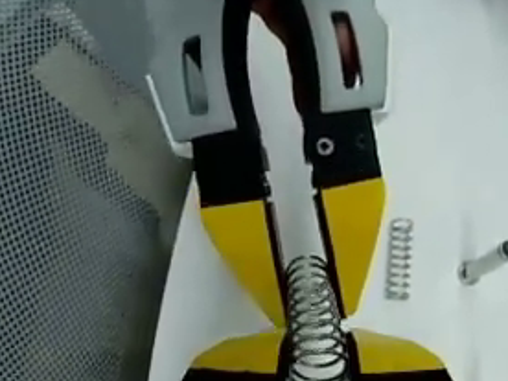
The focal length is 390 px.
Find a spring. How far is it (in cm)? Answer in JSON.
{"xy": [315, 332], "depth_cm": 12.0}
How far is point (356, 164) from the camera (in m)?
0.122
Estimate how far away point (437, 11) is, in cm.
37.7
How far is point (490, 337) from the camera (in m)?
0.223
